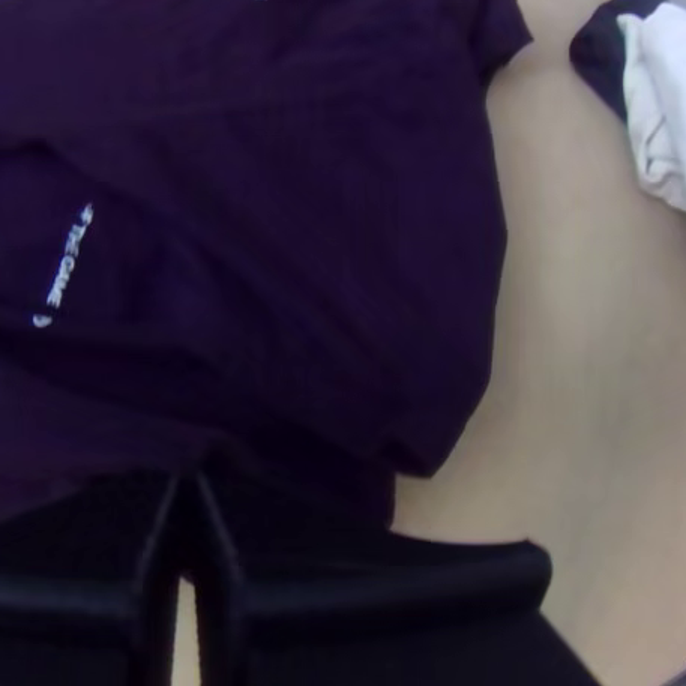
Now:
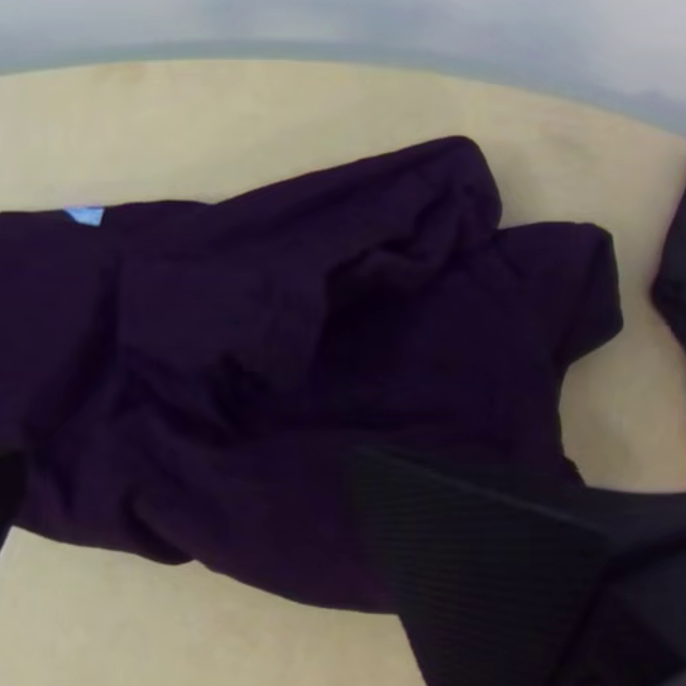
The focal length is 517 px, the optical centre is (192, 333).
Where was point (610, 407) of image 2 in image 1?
[536, 132]
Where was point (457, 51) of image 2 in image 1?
out of view
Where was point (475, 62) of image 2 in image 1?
out of view
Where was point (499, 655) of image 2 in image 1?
on the gripper
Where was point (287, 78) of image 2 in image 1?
out of view
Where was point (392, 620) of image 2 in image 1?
hidden
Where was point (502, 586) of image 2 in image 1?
on the gripper
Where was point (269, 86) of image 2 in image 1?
out of view
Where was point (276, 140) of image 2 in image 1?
out of view
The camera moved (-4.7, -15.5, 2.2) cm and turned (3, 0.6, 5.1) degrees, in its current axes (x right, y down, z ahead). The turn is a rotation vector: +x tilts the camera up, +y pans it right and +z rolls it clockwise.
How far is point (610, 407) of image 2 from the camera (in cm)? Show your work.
Match in image 1: (536, 132)
Lens distortion: too large to triangulate
Depth ≈ 20.7 cm
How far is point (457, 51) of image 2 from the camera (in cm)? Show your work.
Match in image 1: out of view, so can't triangulate
Depth ≈ 30.4 cm
